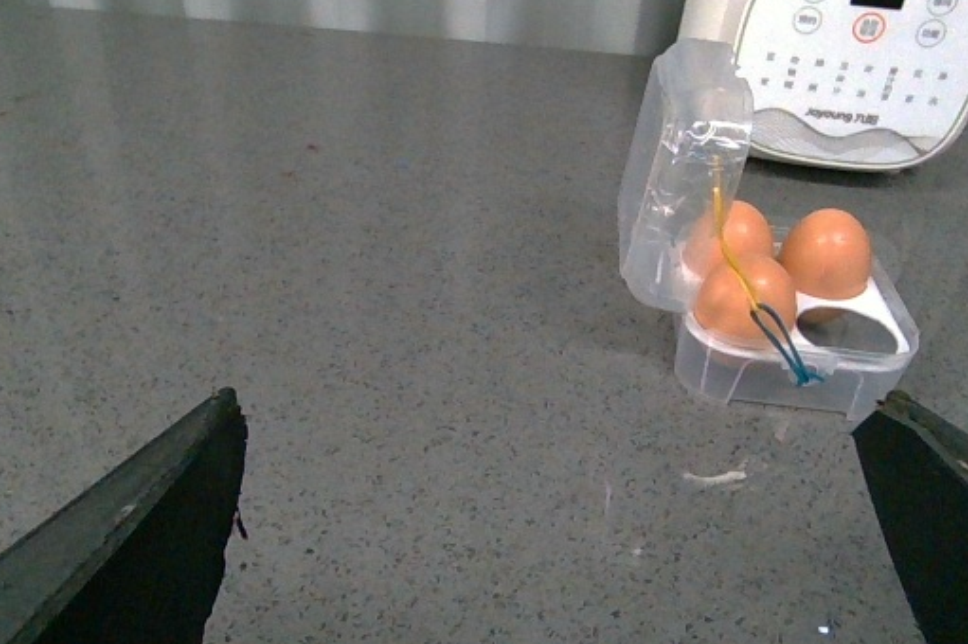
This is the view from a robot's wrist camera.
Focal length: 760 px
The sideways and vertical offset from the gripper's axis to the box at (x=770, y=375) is 11.4 centimetres right and 13.6 centimetres down.
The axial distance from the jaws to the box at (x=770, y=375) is 17.8 centimetres.
